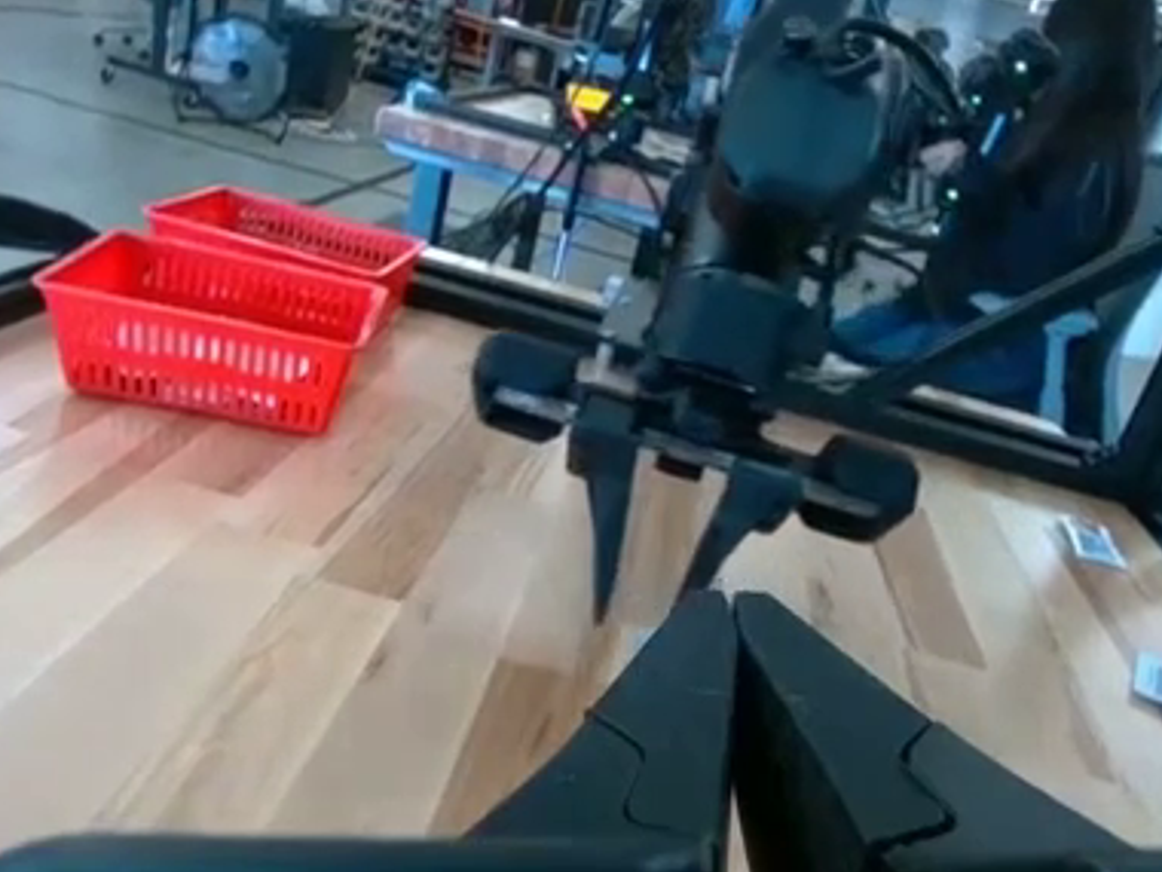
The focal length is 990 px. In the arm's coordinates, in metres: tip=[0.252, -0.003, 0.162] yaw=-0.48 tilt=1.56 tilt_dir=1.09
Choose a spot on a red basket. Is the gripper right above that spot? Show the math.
Red basket: at (200, 328)
Spot straight below the gripper: below the image
Offset right in the image ≈ -0.215 m
Offset up in the image ≈ 0.380 m
Image right, in the arm's axes = (cos(yaw), sin(yaw)) = (cos(-0.48), sin(-0.48)) = (0.887, -0.462)
Image up, in the arm's axes = (-sin(yaw), cos(yaw)) = (0.462, 0.887)
Move = offset right · image right + offset up · image up = -0.215 · (0.887, -0.462) + 0.380 · (0.462, 0.887) = (-0.015, 0.436) m
New position = tip + move = (0.252, -0.003) + (-0.015, 0.436) = (0.237, 0.433) m
Distance to move = √((-0.015)² + 0.436²) = 0.436 m
Lined up (within 0.02 m)? 0.436 ≥ 0.02, so no
